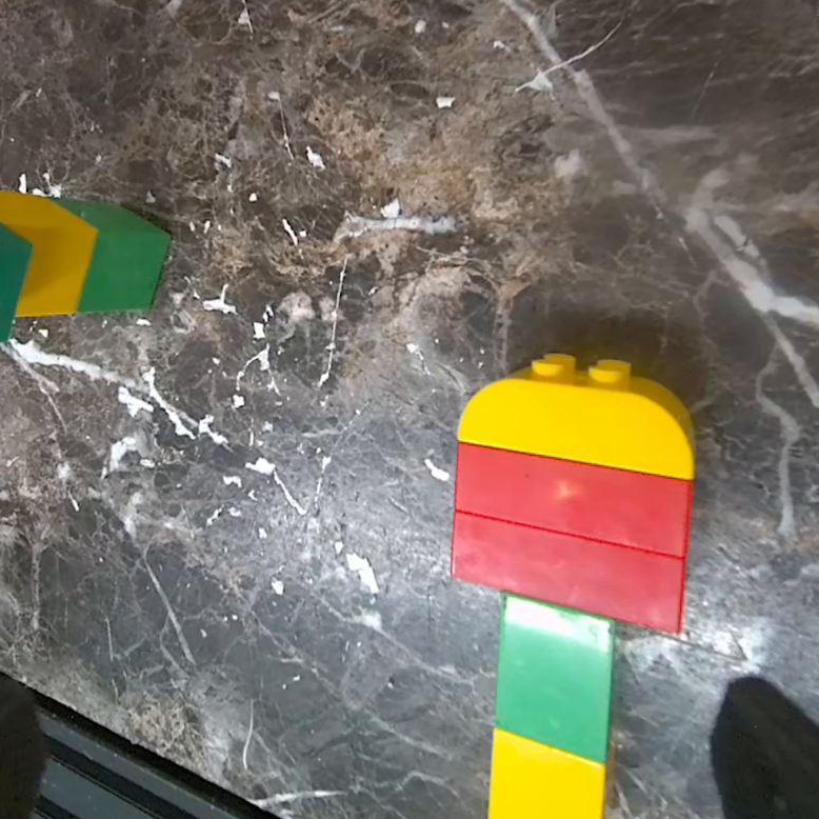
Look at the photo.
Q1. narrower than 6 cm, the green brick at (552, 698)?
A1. yes

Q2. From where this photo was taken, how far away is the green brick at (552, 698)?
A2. approximately 19.9 cm

